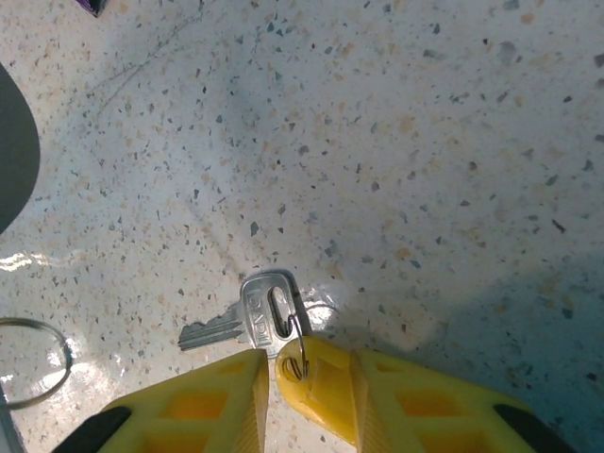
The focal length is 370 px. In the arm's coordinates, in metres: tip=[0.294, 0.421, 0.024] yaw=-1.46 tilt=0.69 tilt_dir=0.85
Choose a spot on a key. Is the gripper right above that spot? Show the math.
Key: pixel (257, 316)
Going straight down, the gripper lands at: (324, 357)
Gap right in the picture ≈ -0.024 m
Gap up in the picture ≈ 0.009 m
Picture right, in the arm's axes = (cos(yaw), sin(yaw)) = (cos(-1.46), sin(-1.46)) = (0.111, -0.994)
Picture up, in the arm's axes = (-sin(yaw), cos(yaw)) = (0.994, 0.111)
Move = gap right × picture right + gap up × picture up = -0.024 × (0.111, -0.994) + 0.009 × (0.994, 0.111) = (0.006, 0.025) m
New position = tip + move = (0.294, 0.421) + (0.006, 0.025) = (0.300, 0.446) m
Distance to move = √(0.006² + 0.025²) = 0.026 m
Lined up (within 0.02 m)? 0.026 ≥ 0.02, so no
